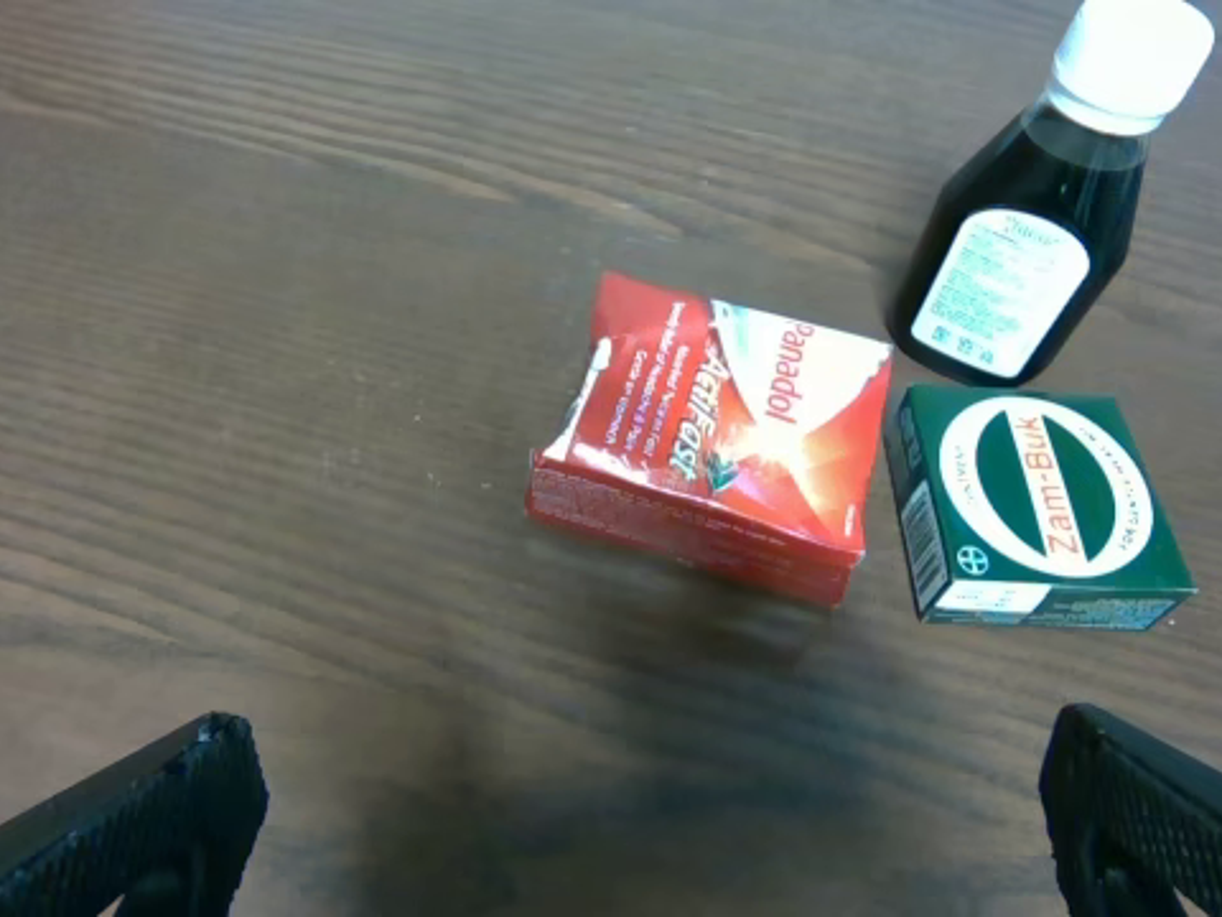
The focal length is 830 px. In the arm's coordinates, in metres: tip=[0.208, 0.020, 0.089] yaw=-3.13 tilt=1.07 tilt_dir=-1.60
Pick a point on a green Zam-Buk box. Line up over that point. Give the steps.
Green Zam-Buk box: pixel (1037, 523)
Going straight down, the gripper lands at: (584, 887)
Offset right in the image ~ 0.112 m
Offset up in the image ~ 0.083 m
Image right, in the arm's axes = (cos(yaw), sin(yaw)) = (cos(-3.13), sin(-3.13)) = (-1.000, -0.012)
Image up, in the arm's axes = (-sin(yaw), cos(yaw)) = (0.012, -1.000)
Move = offset right * image right + offset up * image up = 0.112 * (-1.000, -0.012) + 0.083 * (0.012, -1.000) = (-0.111, -0.084) m
Target = tip + move = (0.208, 0.020) + (-0.111, -0.084) = (0.097, -0.064) m
Distance to move = sqrt((-0.111)**2 + (-0.084)**2) = 0.139 m
Already lined up (within 0.02 m)? 0.139 >= 0.02, so no
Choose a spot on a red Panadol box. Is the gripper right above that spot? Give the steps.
Red Panadol box: pixel (709, 459)
Going straight down, the gripper lands at: (584, 887)
Offset right in the image ~ 0.026 m
Offset up in the image ~ 0.092 m
Image right, in the arm's axes = (cos(yaw), sin(yaw)) = (cos(-3.13), sin(-3.13)) = (-1.000, -0.012)
Image up, in the arm's axes = (-sin(yaw), cos(yaw)) = (0.012, -1.000)
Move = offset right * image right + offset up * image up = 0.026 * (-1.000, -0.012) + 0.092 * (0.012, -1.000) = (-0.025, -0.092) m
Target = tip + move = (0.208, 0.020) + (-0.025, -0.092) = (0.183, -0.072) m
Distance to move = sqrt((-0.025)**2 + (-0.092)**2) = 0.095 m
Lined up (within 0.02 m)? 0.095 >= 0.02, so no
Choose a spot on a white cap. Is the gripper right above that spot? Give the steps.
White cap: pixel (1139, 42)
Going straight down, the gripper lands at: (584, 887)
Offset right in the image ~ 0.115 m
Offset up in the image ~ 0.159 m
Image right, in the arm's axes = (cos(yaw), sin(yaw)) = (cos(-3.13), sin(-3.13)) = (-1.000, -0.012)
Image up, in the arm's axes = (-sin(yaw), cos(yaw)) = (0.012, -1.000)
Move = offset right * image right + offset up * image up = 0.115 * (-1.000, -0.012) + 0.159 * (0.012, -1.000) = (-0.113, -0.160) m
Target = tip + move = (0.208, 0.020) + (-0.113, -0.160) = (0.095, -0.140) m
Distance to move = sqrt((-0.113)**2 + (-0.160)**2) = 0.196 m
Lined up (within 0.02 m)? 0.196 >= 0.02, so no
